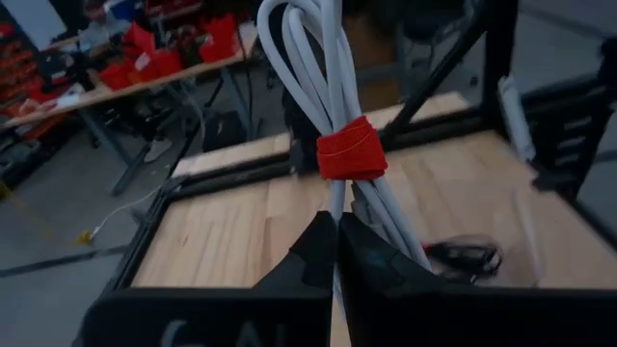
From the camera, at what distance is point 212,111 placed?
327.5 cm

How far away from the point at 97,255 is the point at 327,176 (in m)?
2.41

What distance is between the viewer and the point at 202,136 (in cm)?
293.8

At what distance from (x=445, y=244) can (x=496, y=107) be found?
0.32 meters

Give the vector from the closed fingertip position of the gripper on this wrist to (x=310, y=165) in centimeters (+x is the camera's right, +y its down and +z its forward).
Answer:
(-1.0, -4.3, 55.8)

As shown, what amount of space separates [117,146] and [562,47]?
3895 mm

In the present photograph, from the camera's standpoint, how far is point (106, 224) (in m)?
2.27

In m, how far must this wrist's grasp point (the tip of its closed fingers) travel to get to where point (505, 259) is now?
0.41

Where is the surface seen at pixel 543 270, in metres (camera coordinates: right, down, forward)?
(0.295, 0.119, 0.392)

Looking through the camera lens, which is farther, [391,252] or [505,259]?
[505,259]

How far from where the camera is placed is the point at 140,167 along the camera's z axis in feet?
9.36

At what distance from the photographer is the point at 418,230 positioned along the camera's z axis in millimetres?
488

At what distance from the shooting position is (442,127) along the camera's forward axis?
65.6 centimetres

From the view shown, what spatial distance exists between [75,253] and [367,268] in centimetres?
262.7

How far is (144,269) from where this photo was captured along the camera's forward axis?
1.906 ft

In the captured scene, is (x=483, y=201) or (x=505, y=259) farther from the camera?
(x=483, y=201)

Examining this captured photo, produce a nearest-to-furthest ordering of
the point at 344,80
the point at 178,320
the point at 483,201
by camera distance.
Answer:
the point at 178,320
the point at 344,80
the point at 483,201

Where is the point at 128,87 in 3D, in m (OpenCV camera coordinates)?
(-1.195, -0.586, 2.034)

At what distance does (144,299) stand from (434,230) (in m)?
0.50

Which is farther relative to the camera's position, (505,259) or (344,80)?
(505,259)

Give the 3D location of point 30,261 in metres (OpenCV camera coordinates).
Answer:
(-1.951, 0.593, 2.151)

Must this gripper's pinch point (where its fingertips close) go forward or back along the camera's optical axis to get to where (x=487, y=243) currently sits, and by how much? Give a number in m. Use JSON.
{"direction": "forward", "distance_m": 0.330}

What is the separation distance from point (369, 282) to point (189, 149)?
9.906 feet

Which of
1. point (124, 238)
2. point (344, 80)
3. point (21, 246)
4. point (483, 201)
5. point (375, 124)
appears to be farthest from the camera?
point (21, 246)

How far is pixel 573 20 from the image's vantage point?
9.484ft

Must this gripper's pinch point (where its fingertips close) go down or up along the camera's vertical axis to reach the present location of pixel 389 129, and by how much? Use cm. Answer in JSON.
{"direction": "up", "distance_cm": 11.7}

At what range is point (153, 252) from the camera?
61.3 cm
